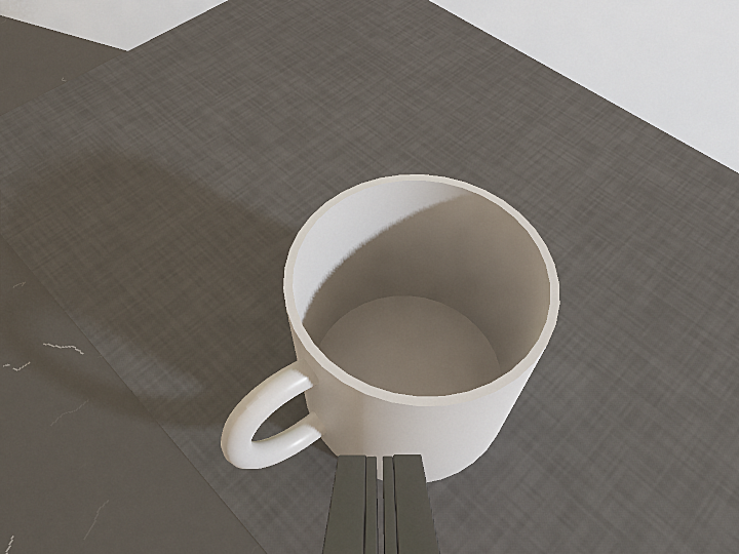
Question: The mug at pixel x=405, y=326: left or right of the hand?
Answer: I'm going with right.

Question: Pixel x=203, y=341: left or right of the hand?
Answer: I'm going with left.

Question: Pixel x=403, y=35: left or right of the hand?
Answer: I'm going with right.

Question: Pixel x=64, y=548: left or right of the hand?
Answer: I'm going with left.

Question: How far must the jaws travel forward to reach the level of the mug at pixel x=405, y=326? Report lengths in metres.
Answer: The mug at pixel x=405, y=326: 0.166 m.

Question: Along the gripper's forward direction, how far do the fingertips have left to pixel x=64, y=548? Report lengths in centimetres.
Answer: Around 9.1 cm to go.

